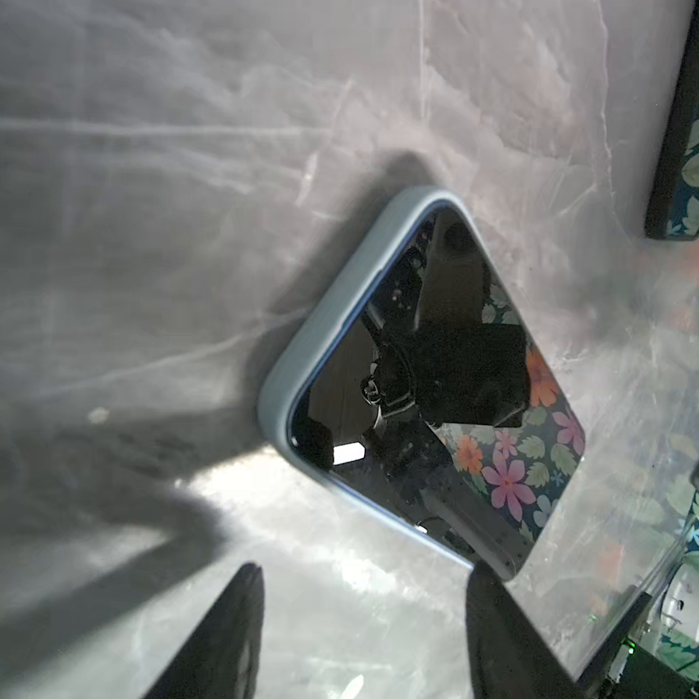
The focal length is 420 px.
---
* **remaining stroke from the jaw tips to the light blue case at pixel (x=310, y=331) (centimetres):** 2.8
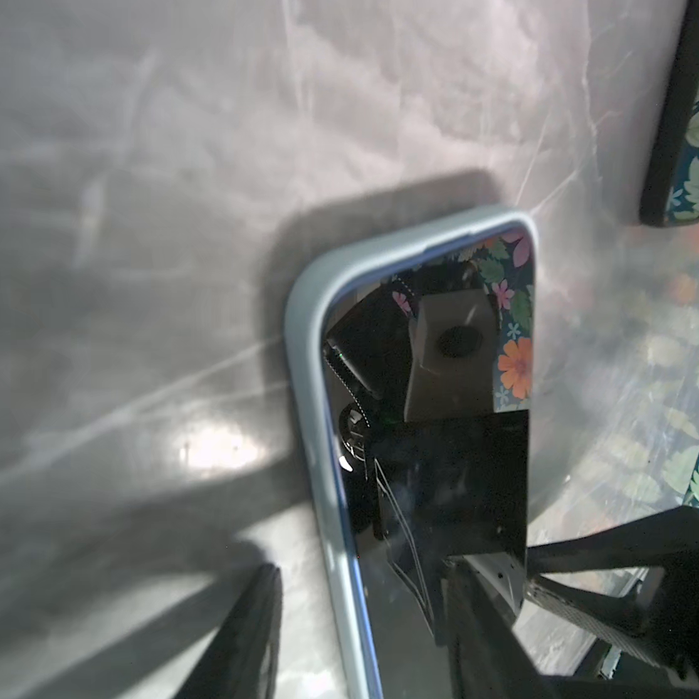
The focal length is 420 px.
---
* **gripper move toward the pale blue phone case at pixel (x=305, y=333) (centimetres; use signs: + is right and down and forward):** -1.1, -5.4, 1.1
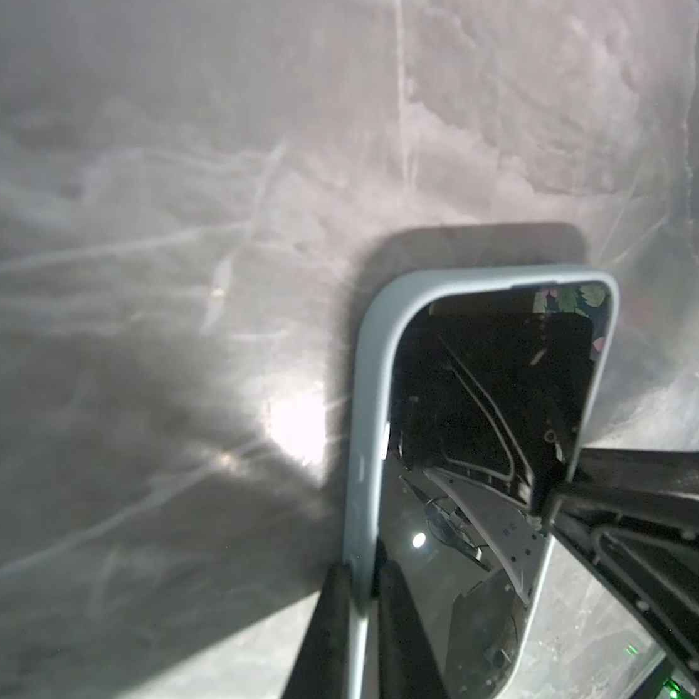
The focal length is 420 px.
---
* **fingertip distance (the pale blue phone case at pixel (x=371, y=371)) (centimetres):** 4.9
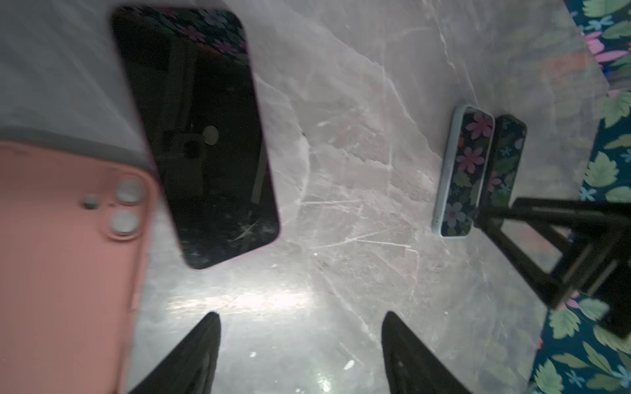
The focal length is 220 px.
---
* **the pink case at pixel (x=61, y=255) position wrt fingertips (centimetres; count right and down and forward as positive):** -13.3, -0.7, 3.6
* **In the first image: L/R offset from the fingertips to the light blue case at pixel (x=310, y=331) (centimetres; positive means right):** -1.2
